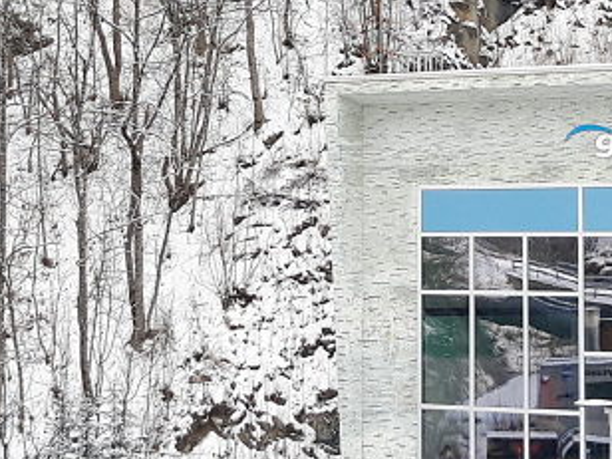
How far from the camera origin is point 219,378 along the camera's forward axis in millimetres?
30164

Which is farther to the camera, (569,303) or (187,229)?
(187,229)

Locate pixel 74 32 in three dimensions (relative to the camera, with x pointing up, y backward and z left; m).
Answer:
(5.36, -36.18, 6.31)

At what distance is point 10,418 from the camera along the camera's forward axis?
1147 inches

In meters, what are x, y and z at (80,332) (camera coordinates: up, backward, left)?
(-2.37, -30.34, 5.16)

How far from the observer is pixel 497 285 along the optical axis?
85.3ft

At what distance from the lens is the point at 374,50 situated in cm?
3694

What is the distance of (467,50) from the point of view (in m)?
37.2

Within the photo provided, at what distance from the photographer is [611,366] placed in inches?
983

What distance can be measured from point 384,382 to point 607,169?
607 cm

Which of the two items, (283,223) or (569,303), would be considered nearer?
(569,303)

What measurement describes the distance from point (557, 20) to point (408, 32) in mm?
4256

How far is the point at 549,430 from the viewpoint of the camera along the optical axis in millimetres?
25473

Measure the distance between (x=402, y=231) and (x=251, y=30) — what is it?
10952mm

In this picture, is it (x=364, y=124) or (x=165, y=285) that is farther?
(x=165, y=285)

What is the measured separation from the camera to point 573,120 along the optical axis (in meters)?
25.5

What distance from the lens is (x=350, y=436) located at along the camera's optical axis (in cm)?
2656

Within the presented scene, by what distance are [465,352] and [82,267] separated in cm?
922

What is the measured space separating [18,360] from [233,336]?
503cm

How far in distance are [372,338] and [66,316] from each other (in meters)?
8.29

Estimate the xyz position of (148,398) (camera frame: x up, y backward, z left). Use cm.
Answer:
(-375, -2945, 351)
